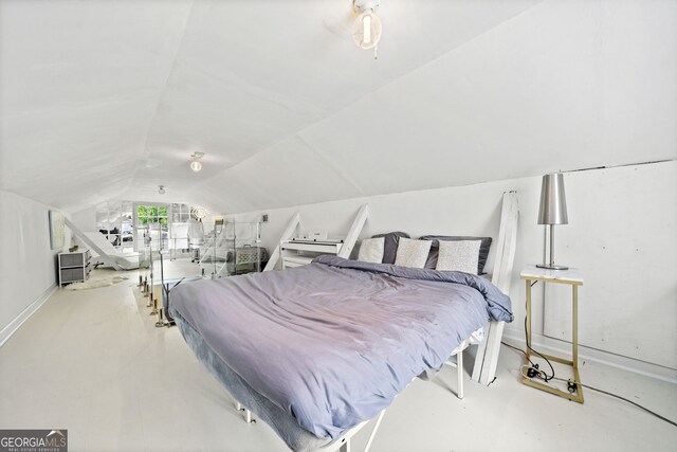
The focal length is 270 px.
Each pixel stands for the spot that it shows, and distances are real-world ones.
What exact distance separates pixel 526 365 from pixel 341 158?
2.63m

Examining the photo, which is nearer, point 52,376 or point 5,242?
point 52,376

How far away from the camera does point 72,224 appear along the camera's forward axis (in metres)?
5.75

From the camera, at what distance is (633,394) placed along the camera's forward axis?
1.74m

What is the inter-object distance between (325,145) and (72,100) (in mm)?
2101

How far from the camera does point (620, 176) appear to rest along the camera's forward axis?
6.61ft

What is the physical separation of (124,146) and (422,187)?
3504 mm

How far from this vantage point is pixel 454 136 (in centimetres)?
237

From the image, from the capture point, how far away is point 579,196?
2189mm

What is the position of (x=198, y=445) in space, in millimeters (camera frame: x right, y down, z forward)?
(-731, 1141, 1396)

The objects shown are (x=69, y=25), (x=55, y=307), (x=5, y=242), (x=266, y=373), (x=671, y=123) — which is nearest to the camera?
(x=266, y=373)

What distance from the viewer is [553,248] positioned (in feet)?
7.19

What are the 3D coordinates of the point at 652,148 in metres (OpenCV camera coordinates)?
(2.16, -0.53, 1.84)

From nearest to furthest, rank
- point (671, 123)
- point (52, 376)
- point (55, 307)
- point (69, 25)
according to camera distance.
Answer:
point (69, 25)
point (671, 123)
point (52, 376)
point (55, 307)

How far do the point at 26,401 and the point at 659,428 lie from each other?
3.75 meters

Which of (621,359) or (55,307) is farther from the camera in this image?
(55,307)

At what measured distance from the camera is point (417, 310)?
1555mm

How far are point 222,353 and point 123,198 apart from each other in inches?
358

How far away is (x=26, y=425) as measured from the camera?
4.98ft

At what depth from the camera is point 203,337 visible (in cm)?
137

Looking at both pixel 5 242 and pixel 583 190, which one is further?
pixel 5 242

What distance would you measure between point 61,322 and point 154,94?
295cm

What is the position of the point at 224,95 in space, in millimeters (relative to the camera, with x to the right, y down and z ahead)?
(-929, -1063, 2188)
